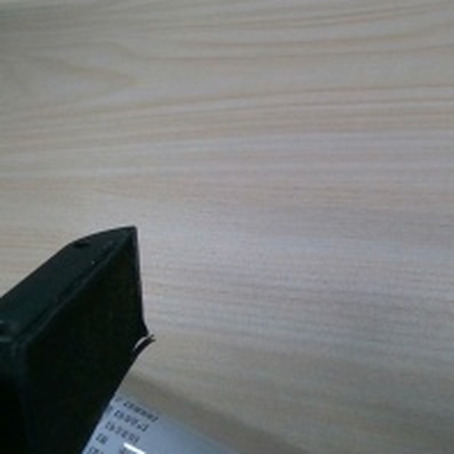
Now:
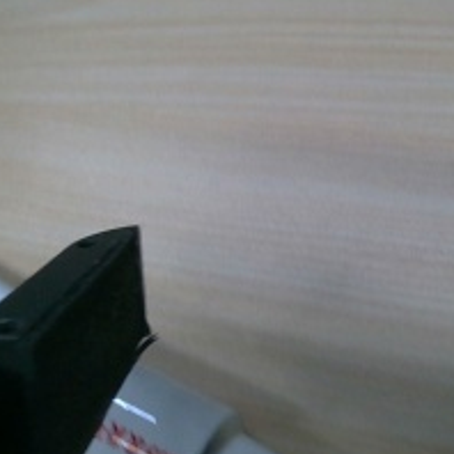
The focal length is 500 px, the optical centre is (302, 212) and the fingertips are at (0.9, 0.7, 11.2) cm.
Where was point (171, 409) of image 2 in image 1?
out of view
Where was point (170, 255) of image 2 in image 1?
[205, 315]
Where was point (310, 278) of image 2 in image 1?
[340, 334]
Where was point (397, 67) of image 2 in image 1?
[416, 128]
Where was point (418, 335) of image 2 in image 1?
[450, 389]
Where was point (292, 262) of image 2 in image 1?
[322, 318]
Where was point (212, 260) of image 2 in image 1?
[244, 319]
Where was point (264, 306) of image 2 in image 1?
[297, 362]
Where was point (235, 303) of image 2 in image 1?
[267, 361]
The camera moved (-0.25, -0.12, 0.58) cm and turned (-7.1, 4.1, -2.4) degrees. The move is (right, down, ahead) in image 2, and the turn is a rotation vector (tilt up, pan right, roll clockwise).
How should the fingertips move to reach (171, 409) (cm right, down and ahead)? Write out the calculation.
Same point in image 1: out of view, so can't triangulate
Depth by eye ≈ 11.3 cm
Right of the camera = (x − centre x) × depth ÷ focal length = (171 − 302) × 11.3 ÷ 500 = -3.0 cm
Down from the camera = (y − centre y) × depth ÷ focal length = (409 − 212) × 11.3 ÷ 500 = 4.5 cm
From the fingertips = (right, down, depth) − fingertips = (-3.0, 4.5, 11.3) − (0.9, 0.7, 11.2) = (-3.9, 3.8, 0.1) cm
Between the fingers? no
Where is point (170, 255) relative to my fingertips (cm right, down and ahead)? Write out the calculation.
Same point in image 1: (205, 315)
Lens distortion: small
With the camera's turn undone = (205, 315) rotated by (7.1, -4.1, 2.4) degrees = (166, 248)
Shift in y = 248 − 255 = -7 px, too small to triangulate
Depth by eye ≈ 14.0 cm
Right of the camera = (x − centre x) × depth ÷ focal length = (170 − 302) × 14.0 ÷ 500 = -3.7 cm
Down from the camera = (y − centre y) × depth ÷ focal length = (255 − 212) × 14.0 ÷ 500 = 1.2 cm
From the fingertips = (right, down, depth) − fingertips = (-3.7, 1.2, 14.0) − (0.9, 0.7, 11.2) = (-4.6, 0.5, 2.8) cm
Between the fingers? no
